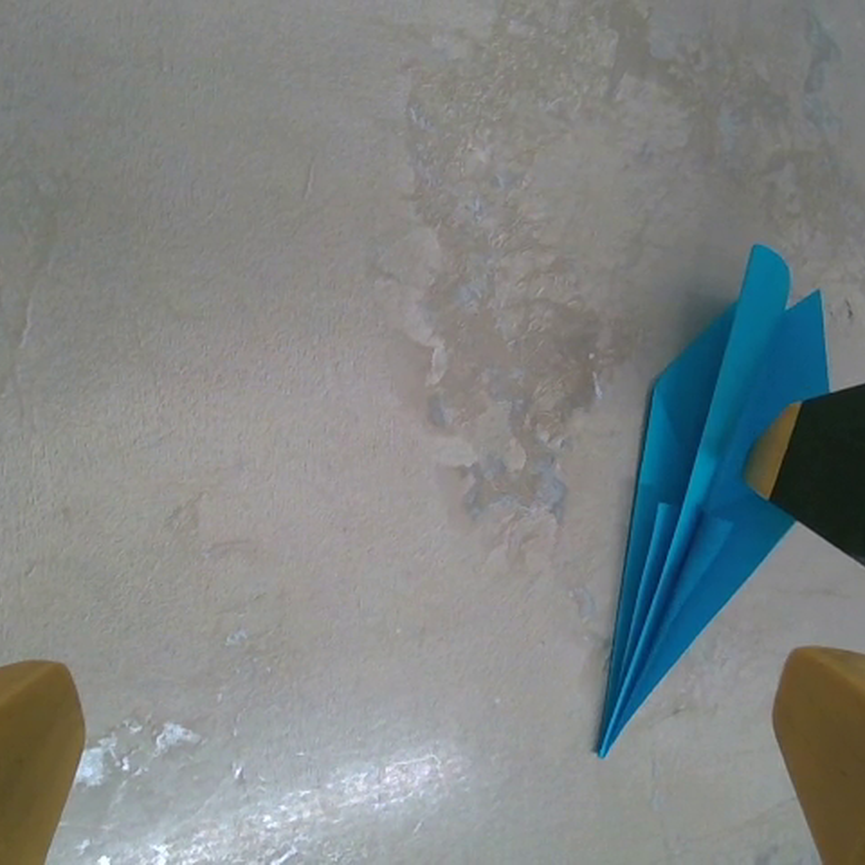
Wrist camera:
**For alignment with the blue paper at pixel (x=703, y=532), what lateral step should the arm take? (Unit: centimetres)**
Right 10.7 centimetres

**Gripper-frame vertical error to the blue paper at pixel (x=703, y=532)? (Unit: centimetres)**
Down 7.9 centimetres

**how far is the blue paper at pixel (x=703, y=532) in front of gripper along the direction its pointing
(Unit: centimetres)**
Around 15.1 centimetres

